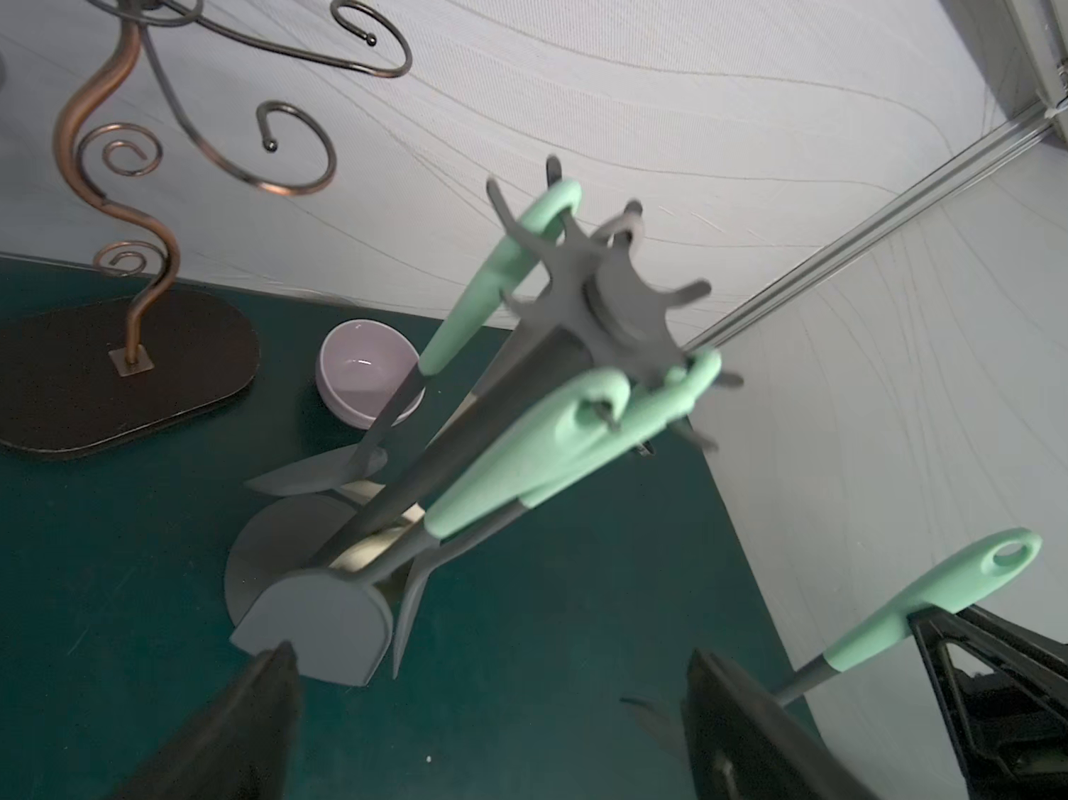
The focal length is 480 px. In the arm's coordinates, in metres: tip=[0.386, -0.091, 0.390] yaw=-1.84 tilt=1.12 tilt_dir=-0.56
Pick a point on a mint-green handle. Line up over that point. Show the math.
Mint-green handle: pixel (941, 589)
Where the gripper would land: (242, 724)
Offset right in the image ≈ 0.293 m
Offset up in the image ≈ 0.055 m
Image right, in the arm's axes = (cos(yaw), sin(yaw)) = (cos(-1.84), sin(-1.84)) = (-0.266, -0.964)
Image up, in the arm's axes = (-sin(yaw), cos(yaw)) = (0.964, -0.266)
Move = offset right × image right + offset up × image up = 0.293 × (-0.266, -0.964) + 0.055 × (0.964, -0.266) = (-0.025, -0.297) m
Target = tip + move = (0.386, -0.091) + (-0.025, -0.297) = (0.361, -0.388) m
Distance to move = √((-0.025)² + (-0.297)²) = 0.298 m
Lined up before the move (within 0.02 m)? 0.298 ≥ 0.02, so no
